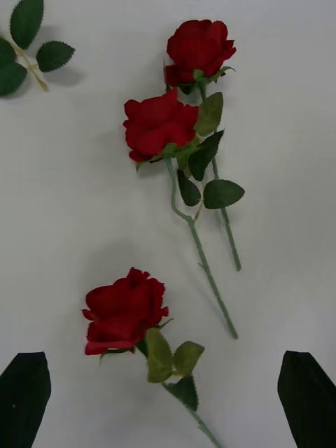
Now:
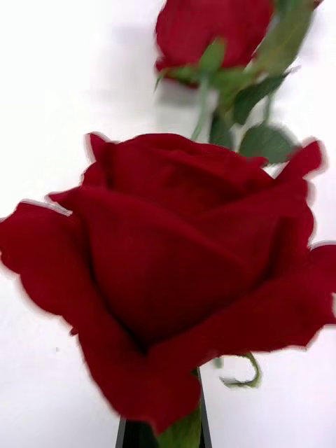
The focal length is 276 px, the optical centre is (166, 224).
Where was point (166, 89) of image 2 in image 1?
[142, 167]
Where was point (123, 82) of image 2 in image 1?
[113, 174]
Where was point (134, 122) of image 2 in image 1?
[130, 198]
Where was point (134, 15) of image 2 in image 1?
[103, 126]
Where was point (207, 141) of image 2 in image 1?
[180, 191]
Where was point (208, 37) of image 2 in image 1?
[164, 140]
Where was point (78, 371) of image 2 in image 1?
hidden
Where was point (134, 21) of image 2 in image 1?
[105, 130]
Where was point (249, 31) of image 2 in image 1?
[187, 126]
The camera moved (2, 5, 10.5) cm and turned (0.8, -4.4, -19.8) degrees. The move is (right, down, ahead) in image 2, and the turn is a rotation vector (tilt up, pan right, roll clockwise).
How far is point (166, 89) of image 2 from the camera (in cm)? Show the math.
Same point in image 1: (142, 167)
Lens distortion: small
Without the rotation = (142, 167) rotated by (-0.8, 4.4, 19.8) degrees = (183, 170)
Shift in y = 170 - 89 = 81 px
Pixels from centre = 170 - 224 = -54 px
Depth = (focal length * move down - pixels from centre * move ahead) / shift = (276 * 5 - (-54) * 10.5) / 81 = (1380 - (-567)) / 81 = 1947 / 81 = 24.0 cm
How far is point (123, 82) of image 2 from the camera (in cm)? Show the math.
Same point in image 1: (113, 174)
Lens distortion: small
Without the rotation = (113, 174) rotated by (-0.8, 4.4, 19.8) degrees = (153, 167)
Shift in y = 167 - 82 = 85 px
Pixels from centre = 167 - 224 = -57 px
Depth = (focal length * move down - pixels from centre * move ahead) / shift = (276 * 5 - (-57) * 10.5) / 85 = (1380 - (-598.5)) / 85 = 1978.5 / 85 = 23.3 cm
